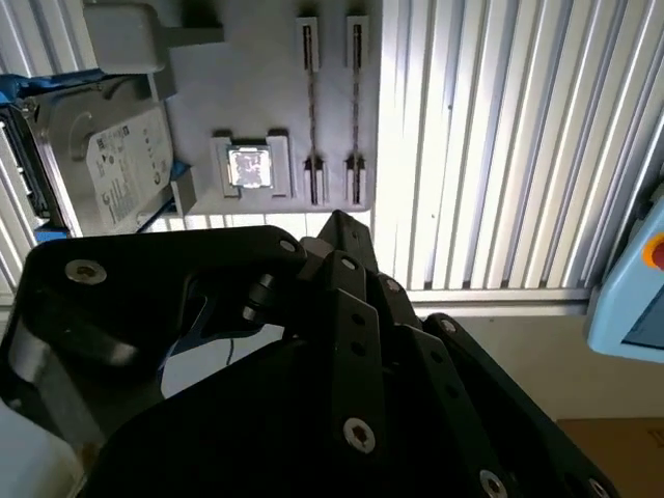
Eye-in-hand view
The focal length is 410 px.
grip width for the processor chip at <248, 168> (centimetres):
3.5
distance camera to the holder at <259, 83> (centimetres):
32.4
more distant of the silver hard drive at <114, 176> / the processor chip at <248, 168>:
processor chip
